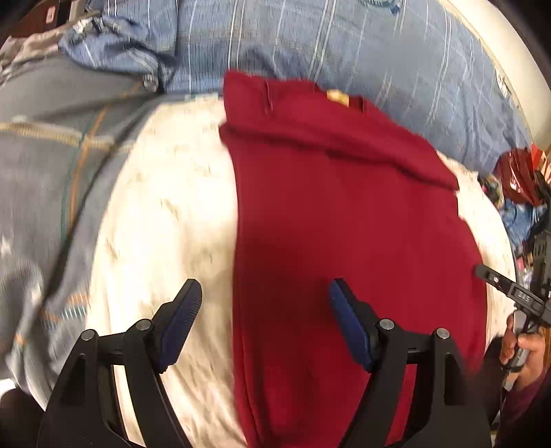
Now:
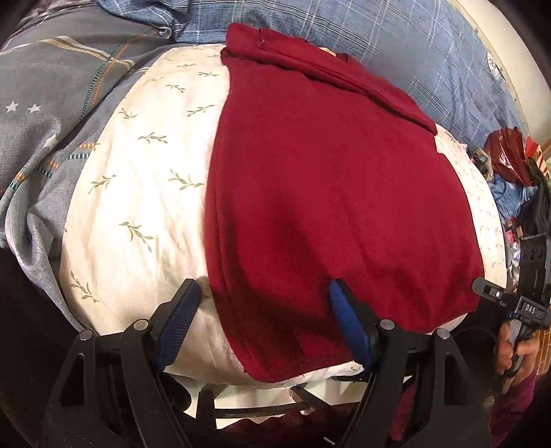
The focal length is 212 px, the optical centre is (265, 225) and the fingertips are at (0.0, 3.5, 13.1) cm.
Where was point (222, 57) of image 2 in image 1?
[222, 135]
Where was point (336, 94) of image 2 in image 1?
[359, 173]
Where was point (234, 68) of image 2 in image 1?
[238, 157]
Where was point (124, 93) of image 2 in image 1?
[107, 194]
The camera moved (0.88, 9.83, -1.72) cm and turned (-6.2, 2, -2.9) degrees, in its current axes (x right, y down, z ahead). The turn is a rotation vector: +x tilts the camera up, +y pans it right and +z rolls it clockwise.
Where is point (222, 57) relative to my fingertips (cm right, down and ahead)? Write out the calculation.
Same point in image 1: (222, 135)
Lens distortion: too large to triangulate
Depth by eye: about 20.3 cm
Right of the camera: about -5.4 cm
Down from the camera: about -21.2 cm
Offset = (right, down, depth) - fingertips = (-5.4, -21.2, 20.3) - (0.0, 3.5, 13.1) = (-5.4, -24.7, 7.2) cm
Would closing now pinch that exact spot? no
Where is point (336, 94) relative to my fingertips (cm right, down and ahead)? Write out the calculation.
Same point in image 1: (359, 173)
Lens distortion: too large to triangulate
Depth by eye: about 21.6 cm
Right of the camera: about 8.8 cm
Down from the camera: about -16.2 cm
Offset = (right, down, depth) - fingertips = (8.8, -16.2, 21.6) - (0.0, 3.5, 13.1) = (8.8, -19.7, 8.5) cm
Would closing now pinch that exact spot? no
